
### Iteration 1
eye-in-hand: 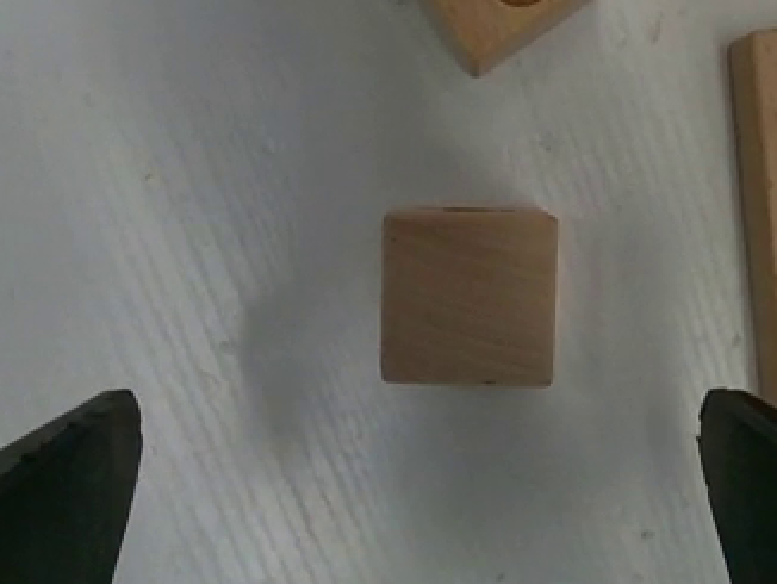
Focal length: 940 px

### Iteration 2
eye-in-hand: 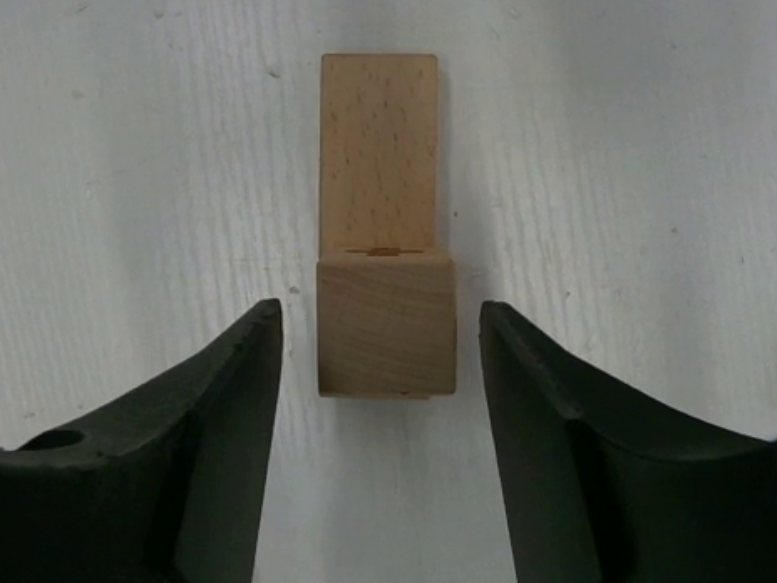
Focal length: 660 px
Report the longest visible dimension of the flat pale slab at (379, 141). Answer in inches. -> 3.3 inches
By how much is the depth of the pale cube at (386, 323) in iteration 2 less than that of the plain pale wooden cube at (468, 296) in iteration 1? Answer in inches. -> 0.8 inches
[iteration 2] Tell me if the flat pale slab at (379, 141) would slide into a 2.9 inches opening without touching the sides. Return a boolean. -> true
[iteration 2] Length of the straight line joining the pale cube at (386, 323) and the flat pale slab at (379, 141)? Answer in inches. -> 2.0 inches
